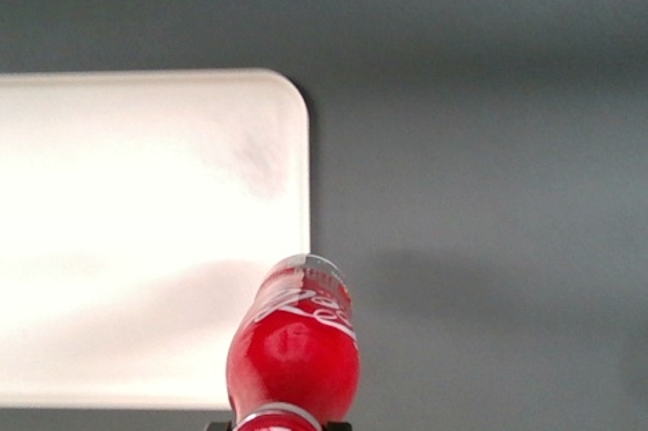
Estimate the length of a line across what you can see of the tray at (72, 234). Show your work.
Actual size ~ 27.3 cm
Edge pixels: (82, 75), (82, 406)
Size in pixels = 406 - 75 = 331 px
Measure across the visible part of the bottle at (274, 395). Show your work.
Actual size ~ 4.5 cm
Edge pixels: (228, 393), (352, 399)
Size in pixels = sqrt((352 - 228)**2 + (399 - 393)**2) = 124 px
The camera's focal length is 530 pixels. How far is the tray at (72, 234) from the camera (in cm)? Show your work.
Depth = focal length * actual size / size in pixels = 530 * 27.3 / 331 = 43.7 cm
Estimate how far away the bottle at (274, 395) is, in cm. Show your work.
Depth = focal length * actual size / size in pixels = 530 * 4.5 / 124 = 19.2 cm
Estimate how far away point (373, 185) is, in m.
0.410
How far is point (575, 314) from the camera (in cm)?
43.2
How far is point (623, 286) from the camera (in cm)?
42.6
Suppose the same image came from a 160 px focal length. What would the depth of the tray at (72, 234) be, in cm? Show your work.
Depth = focal length * actual size / size in pixels = 160 * 27.3 / 331 = 13.2 cm
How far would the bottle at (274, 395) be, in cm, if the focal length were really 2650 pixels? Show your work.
Depth = focal length * actual size / size in pixels = 2650 * 4.5 / 124 = 96.2 cm
